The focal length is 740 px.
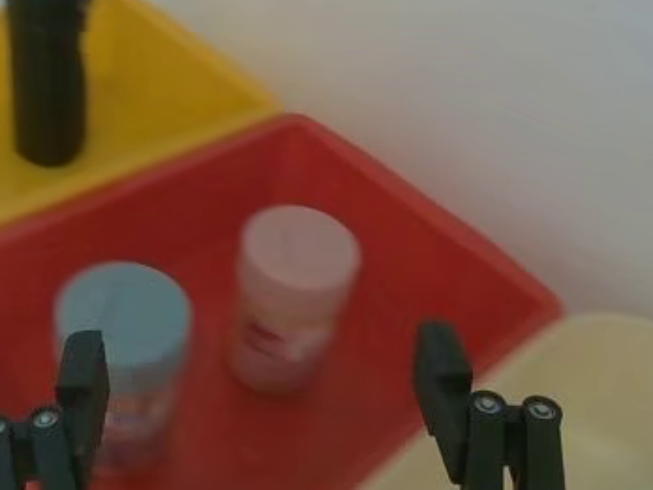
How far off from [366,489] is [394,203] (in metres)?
0.17

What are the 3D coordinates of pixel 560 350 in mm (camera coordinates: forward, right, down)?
(341, 100, 45)

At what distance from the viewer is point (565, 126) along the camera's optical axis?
15.10 inches

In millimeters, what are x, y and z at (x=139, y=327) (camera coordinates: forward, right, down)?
(268, -68, 30)

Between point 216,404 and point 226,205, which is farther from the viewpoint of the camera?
point 226,205

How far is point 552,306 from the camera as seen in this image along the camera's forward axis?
0.35m

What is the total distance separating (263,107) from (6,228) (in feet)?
0.54

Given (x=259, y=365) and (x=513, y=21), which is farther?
(x=513, y=21)

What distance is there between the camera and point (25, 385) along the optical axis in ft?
1.07

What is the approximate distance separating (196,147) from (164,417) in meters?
0.14

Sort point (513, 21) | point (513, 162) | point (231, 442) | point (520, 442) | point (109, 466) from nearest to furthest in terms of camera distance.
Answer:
point (520, 442)
point (109, 466)
point (231, 442)
point (513, 21)
point (513, 162)

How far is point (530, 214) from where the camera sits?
418 millimetres

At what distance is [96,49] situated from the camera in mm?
495

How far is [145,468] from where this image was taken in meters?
0.31

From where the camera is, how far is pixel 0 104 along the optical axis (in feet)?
1.51

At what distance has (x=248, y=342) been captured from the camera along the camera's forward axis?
33.7cm

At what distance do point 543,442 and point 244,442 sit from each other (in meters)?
0.21

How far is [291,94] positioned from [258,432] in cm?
24.2

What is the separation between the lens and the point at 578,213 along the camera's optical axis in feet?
1.31

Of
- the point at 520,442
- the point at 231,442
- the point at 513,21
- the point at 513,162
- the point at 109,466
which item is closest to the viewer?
the point at 520,442

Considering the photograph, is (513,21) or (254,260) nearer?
(254,260)

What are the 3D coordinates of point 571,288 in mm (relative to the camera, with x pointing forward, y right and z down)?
(418, 129, 22)

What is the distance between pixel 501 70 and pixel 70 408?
1.013 feet
